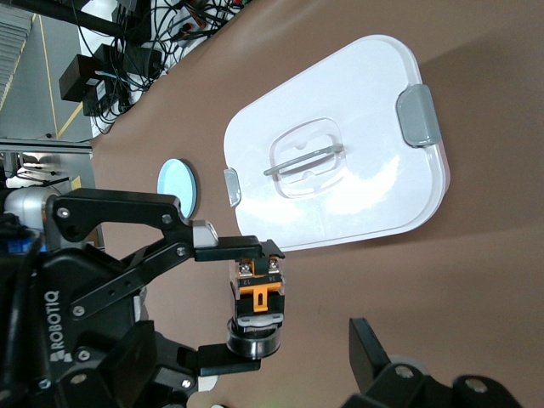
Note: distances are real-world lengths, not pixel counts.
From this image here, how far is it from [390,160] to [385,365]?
29.8 cm

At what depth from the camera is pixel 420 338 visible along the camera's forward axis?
516 mm

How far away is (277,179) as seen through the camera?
1.612ft

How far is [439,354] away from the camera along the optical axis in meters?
0.499

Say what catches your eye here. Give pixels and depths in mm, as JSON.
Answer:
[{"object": "switch", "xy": [257, 297], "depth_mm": 189}]

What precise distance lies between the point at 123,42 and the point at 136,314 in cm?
112.9

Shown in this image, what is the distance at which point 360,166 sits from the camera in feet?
1.316

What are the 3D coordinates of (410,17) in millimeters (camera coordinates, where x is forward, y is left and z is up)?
(492, -205, 284)

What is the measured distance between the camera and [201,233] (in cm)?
17.1

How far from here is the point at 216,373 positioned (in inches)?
7.82

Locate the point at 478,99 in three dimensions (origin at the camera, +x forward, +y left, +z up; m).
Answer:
(0.442, -0.277, 0.144)

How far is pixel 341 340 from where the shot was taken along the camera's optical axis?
614 millimetres

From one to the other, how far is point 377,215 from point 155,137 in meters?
0.823

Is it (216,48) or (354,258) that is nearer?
(354,258)

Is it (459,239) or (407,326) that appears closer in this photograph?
(459,239)

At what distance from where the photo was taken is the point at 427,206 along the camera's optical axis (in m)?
0.355

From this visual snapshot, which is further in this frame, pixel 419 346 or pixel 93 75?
pixel 93 75

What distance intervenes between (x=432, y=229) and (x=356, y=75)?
0.847 feet
